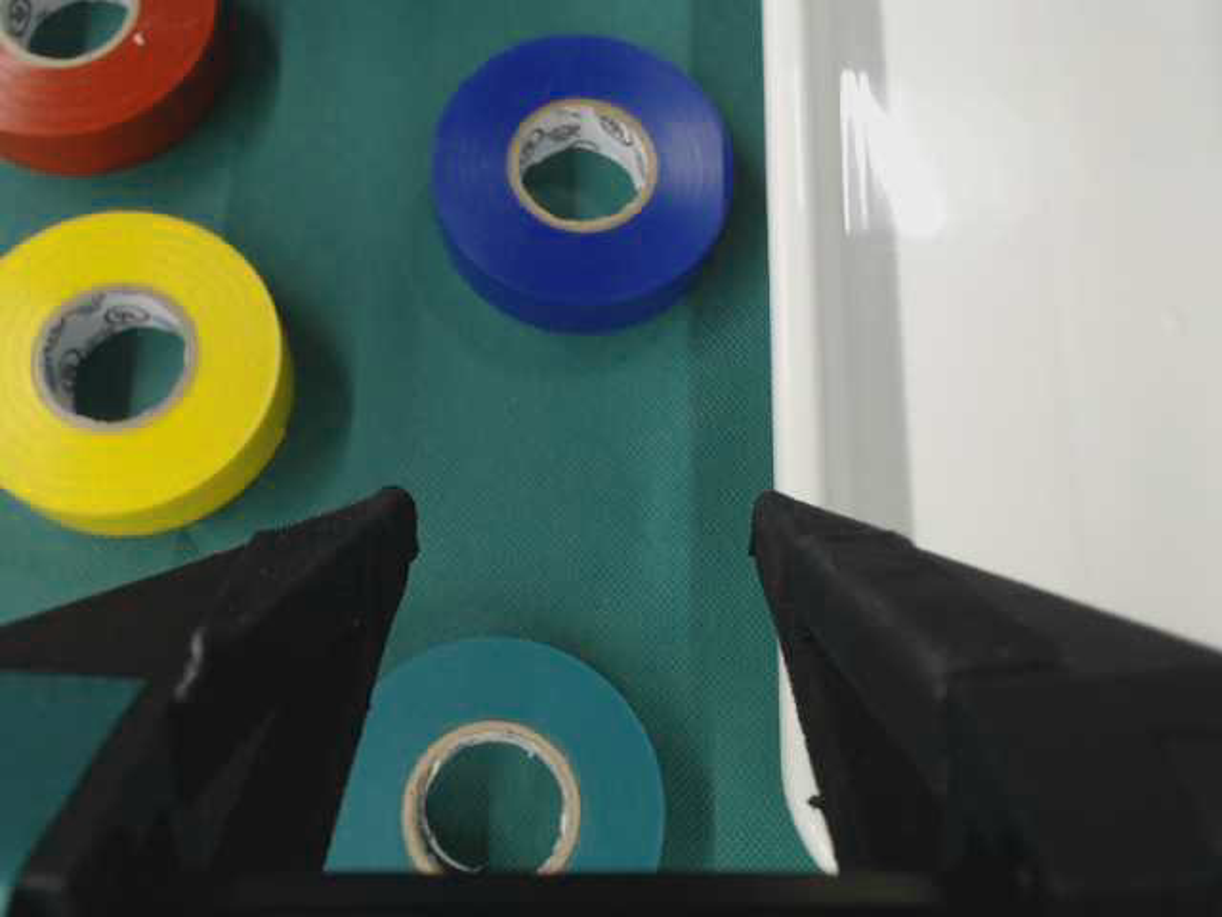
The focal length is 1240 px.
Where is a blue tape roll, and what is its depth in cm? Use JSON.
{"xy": [558, 277], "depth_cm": 29.6}
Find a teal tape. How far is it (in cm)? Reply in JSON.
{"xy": [58, 717], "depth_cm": 8.2}
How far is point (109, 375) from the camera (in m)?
0.301
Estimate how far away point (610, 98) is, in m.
0.311
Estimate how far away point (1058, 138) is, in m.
0.334
